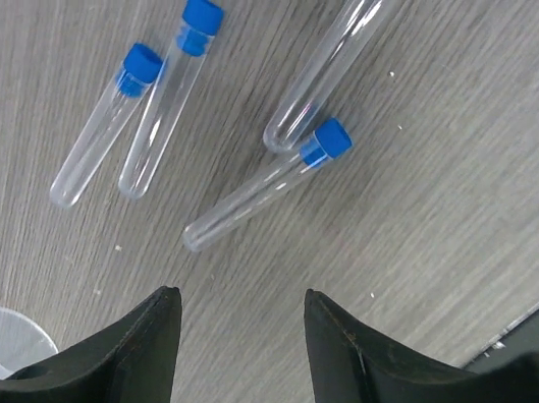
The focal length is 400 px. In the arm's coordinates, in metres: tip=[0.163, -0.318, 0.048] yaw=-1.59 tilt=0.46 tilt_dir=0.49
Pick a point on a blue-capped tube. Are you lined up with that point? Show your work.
Blue-capped tube: pixel (201, 20)
Spot straight below the gripper: (261, 248)
Offset right in the image ≈ -0.020 m
Offset up in the image ≈ 0.091 m
Image right, in the arm's axes = (cos(yaw), sin(yaw)) = (cos(-1.59), sin(-1.59)) = (-0.019, -1.000)
Image up, in the arm's axes = (-sin(yaw), cos(yaw)) = (1.000, -0.019)
Move = offset right * image right + offset up * image up = -0.020 * (-0.019, -1.000) + 0.091 * (1.000, -0.019) = (0.091, 0.018) m
Target = tip + move = (0.163, -0.318) + (0.091, 0.018) = (0.254, -0.300) m
Length of the move = sqrt(0.091^2 + 0.018^2) = 0.093 m
Lined up (within 0.02 m)? 0.093 >= 0.02, so no
